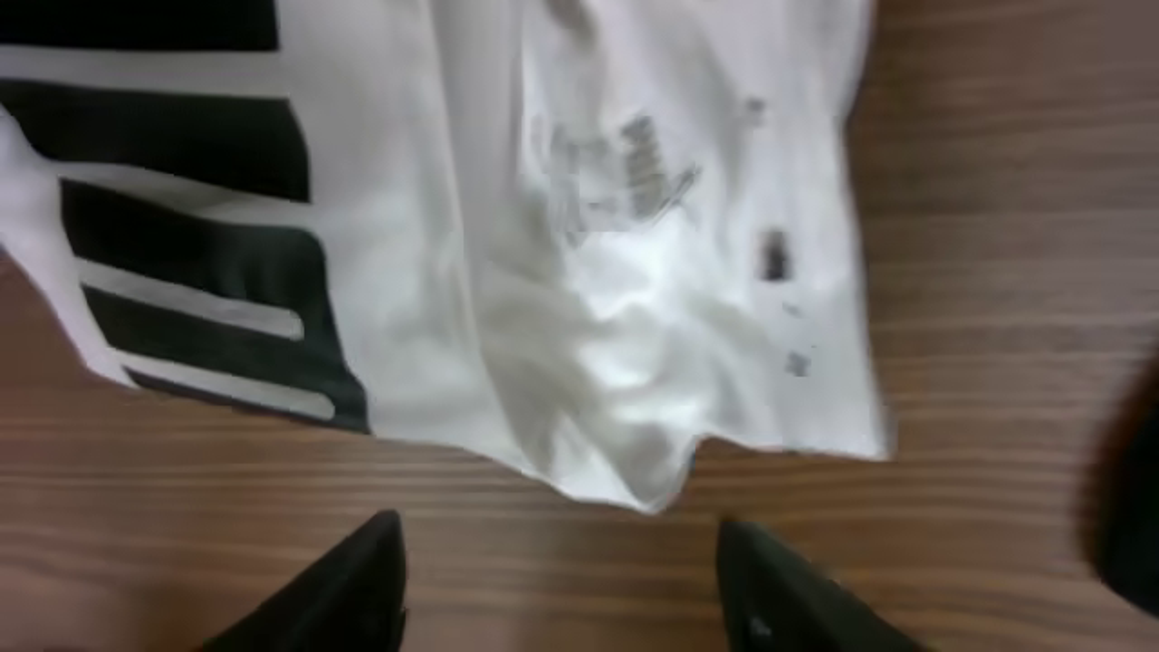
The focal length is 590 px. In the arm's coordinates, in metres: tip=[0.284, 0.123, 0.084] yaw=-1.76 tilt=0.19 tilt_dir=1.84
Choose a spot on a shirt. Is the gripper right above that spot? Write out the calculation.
Shirt: at (545, 272)
Where the gripper would land: (625, 311)
Error right in the image: about -0.022 m
Error up in the image: about 0.011 m
Image right, in the arm's axes = (cos(yaw), sin(yaw)) = (cos(-1.76), sin(-1.76)) = (-0.188, -0.982)
Image up, in the arm's axes = (-sin(yaw), cos(yaw)) = (0.982, -0.188)
Move = error right * image right + error up * image up = -0.022 * (-0.188, -0.982) + 0.011 * (0.982, -0.188) = (0.015, 0.020) m
New position = tip + move = (0.284, 0.123) + (0.015, 0.020) = (0.299, 0.143) m
Distance to move = sqrt(0.015^2 + 0.020^2) = 0.025 m
Lined up (within 0.02 m)? 0.025 >= 0.02, so no
